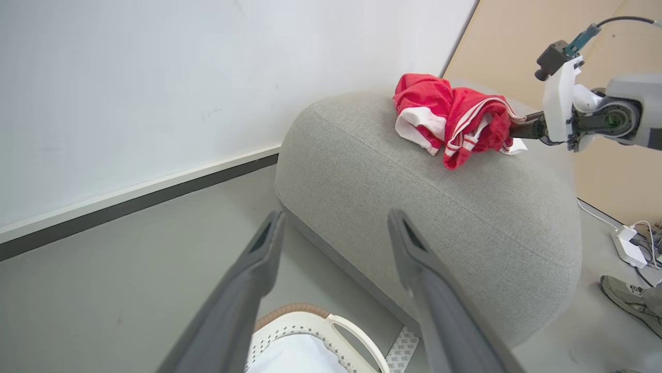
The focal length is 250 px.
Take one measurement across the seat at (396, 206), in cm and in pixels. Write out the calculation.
Physical size ≈ 54.5 cm
Edges: (277, 165), (580, 271)
Apparent size = √((580 − 277)² + (271 − 165)²) = 321 px
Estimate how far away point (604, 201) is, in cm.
127.8
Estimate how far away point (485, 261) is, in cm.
35.1
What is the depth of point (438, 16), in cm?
112.2
